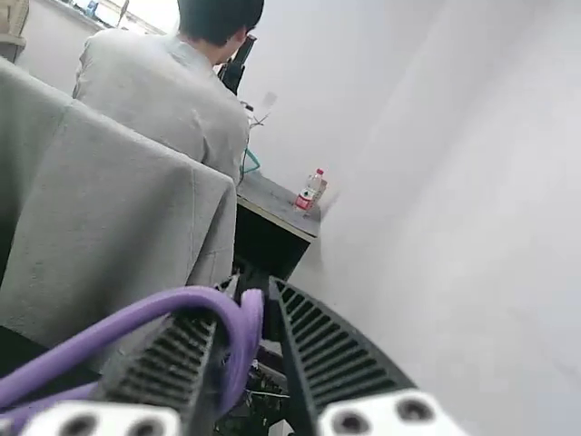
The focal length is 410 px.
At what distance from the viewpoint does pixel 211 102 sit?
882mm

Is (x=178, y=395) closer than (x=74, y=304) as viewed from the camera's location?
Yes

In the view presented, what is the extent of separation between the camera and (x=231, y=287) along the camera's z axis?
4.87 inches

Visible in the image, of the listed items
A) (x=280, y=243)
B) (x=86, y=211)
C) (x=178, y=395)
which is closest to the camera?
(x=178, y=395)

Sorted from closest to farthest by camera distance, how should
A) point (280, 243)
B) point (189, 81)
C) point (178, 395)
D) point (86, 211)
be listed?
point (178, 395) → point (86, 211) → point (189, 81) → point (280, 243)

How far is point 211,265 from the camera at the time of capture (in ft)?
2.160

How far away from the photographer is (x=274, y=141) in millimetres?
1948

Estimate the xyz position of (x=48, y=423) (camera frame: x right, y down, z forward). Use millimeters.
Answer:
(-41, 36, 70)

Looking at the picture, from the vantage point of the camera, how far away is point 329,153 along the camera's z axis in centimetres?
193.4

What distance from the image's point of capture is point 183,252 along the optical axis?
24.53 inches

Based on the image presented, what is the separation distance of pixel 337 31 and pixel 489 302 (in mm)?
1399

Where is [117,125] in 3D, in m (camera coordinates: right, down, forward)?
(-0.234, -0.123, 0.576)

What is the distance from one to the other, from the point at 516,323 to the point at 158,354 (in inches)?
34.05

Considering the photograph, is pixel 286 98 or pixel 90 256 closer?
pixel 90 256

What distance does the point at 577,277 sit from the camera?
71.8cm

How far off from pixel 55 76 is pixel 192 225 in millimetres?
1652

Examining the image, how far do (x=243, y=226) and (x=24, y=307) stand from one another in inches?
44.94

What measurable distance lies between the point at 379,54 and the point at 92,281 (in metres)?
1.615

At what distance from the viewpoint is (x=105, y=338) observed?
0.103 m

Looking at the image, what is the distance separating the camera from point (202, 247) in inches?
25.31

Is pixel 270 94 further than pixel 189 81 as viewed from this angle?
Yes

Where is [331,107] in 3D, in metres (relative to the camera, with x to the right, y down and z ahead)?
(0.217, -0.492, 1.896)

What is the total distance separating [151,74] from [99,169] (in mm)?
350
